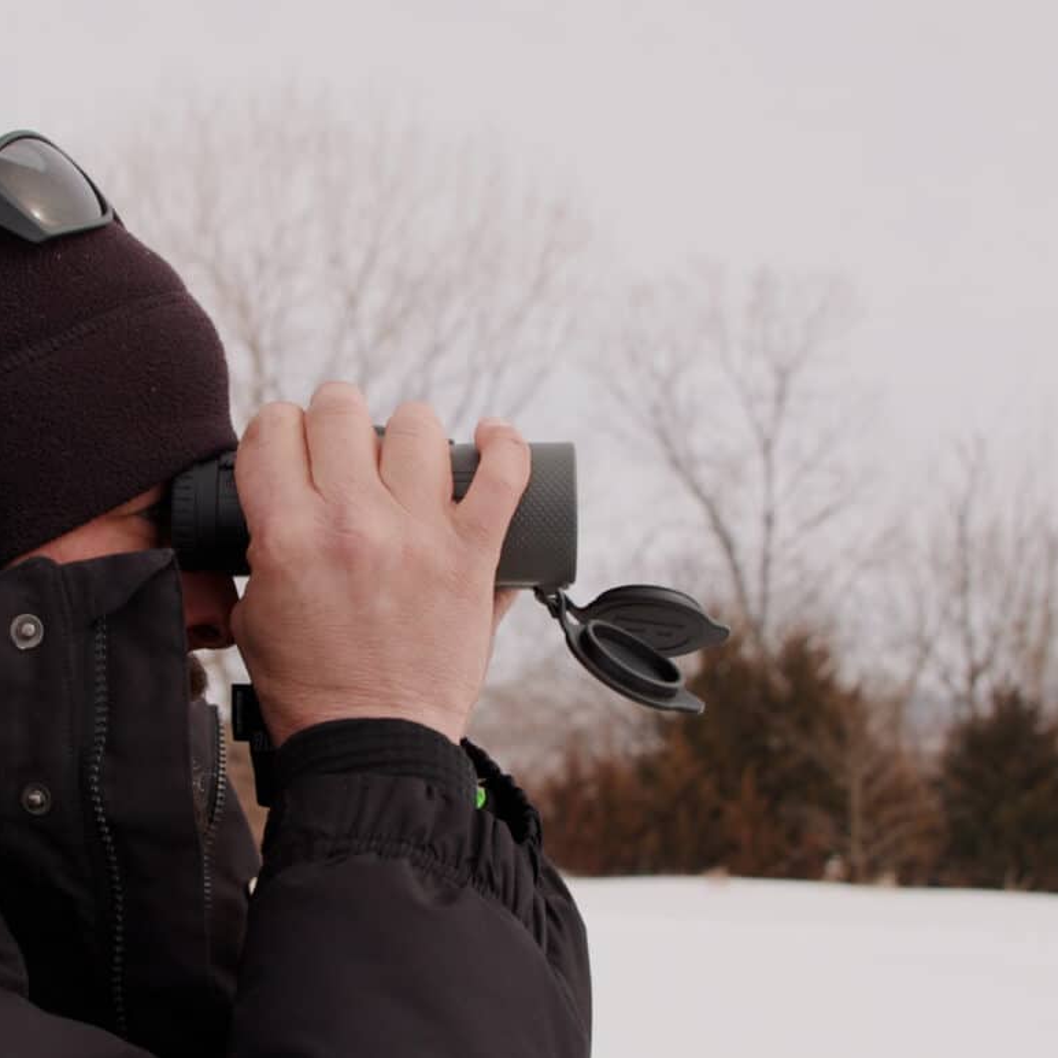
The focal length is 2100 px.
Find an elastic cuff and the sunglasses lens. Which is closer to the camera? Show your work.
Elastic cuff: at (374, 753), depth ≈ 72.1 cm
Sunglasses lens: at (47, 185), depth ≈ 80.3 cm
Depths: 72.1 < 80.3
Answer: elastic cuff
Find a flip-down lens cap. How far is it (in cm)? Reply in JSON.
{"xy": [637, 642], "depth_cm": 84.3}
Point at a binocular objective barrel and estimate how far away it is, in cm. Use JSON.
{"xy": [522, 547], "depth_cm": 80.1}
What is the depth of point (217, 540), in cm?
78.7
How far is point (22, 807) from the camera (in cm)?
70.8
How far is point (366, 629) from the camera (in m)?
0.73
